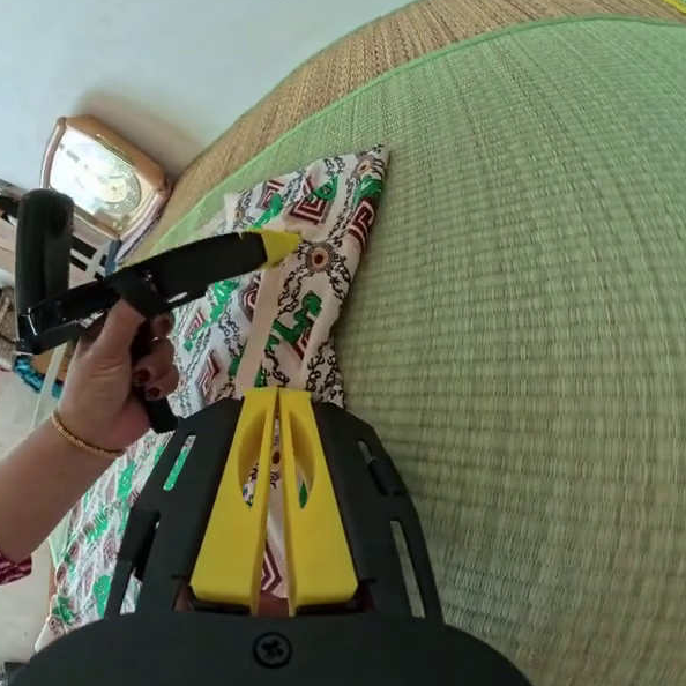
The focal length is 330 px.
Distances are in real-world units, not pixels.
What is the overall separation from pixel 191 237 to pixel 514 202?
20.23 inches

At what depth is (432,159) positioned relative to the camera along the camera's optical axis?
0.244 m

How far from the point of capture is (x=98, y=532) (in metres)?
0.354

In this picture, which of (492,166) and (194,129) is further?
(194,129)

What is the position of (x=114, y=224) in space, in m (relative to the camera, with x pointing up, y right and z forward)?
(0.470, -0.795, 0.979)

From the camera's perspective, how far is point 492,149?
21.2 centimetres

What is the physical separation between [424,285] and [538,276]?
69 mm

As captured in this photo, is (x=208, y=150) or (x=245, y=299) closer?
(x=245, y=299)

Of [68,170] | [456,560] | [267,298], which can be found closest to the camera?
[456,560]

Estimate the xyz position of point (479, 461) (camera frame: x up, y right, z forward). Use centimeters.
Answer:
(-5.3, 6.7, 14.5)

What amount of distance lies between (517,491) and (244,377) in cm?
22.1

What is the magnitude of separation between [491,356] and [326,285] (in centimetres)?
12.5

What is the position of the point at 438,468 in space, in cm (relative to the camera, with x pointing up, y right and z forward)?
(-6.0, 5.0, 15.5)

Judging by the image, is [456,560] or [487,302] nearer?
[456,560]

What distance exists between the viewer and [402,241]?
0.230 m

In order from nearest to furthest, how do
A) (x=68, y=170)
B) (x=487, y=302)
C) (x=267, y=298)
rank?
1. (x=487, y=302)
2. (x=267, y=298)
3. (x=68, y=170)

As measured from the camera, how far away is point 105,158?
0.715 metres

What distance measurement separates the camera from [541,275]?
162 millimetres

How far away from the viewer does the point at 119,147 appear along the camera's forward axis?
700 millimetres

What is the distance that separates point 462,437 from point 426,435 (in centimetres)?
1.9

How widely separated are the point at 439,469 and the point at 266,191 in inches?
14.58

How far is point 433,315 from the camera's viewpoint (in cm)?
19.3

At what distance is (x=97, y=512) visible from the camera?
38.2 cm
